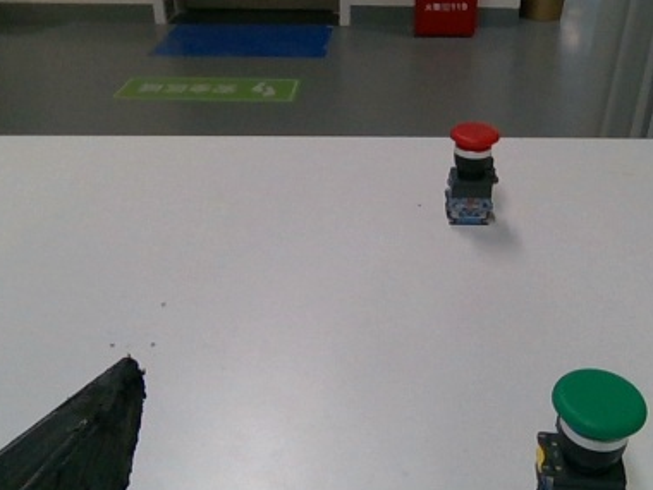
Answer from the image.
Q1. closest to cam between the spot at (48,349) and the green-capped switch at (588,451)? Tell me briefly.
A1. It's the green-capped switch at (588,451).

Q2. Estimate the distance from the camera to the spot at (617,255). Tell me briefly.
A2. Close to 49.7 centimetres.

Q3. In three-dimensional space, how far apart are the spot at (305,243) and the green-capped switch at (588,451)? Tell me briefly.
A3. Straight line: 29.7 centimetres.

